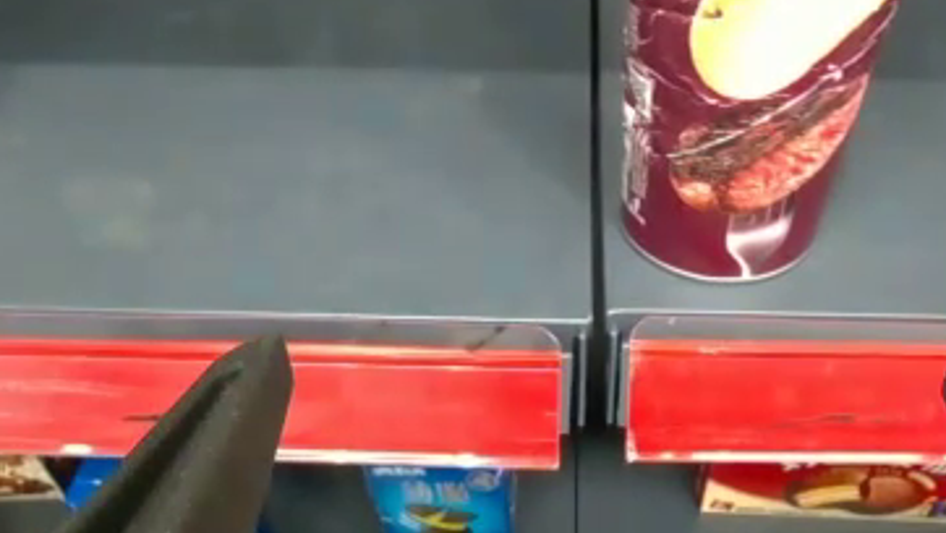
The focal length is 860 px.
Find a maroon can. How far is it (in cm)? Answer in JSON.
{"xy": [761, 1], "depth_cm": 19.8}
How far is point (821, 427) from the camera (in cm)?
25.9
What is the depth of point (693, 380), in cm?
25.6
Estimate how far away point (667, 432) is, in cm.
26.1
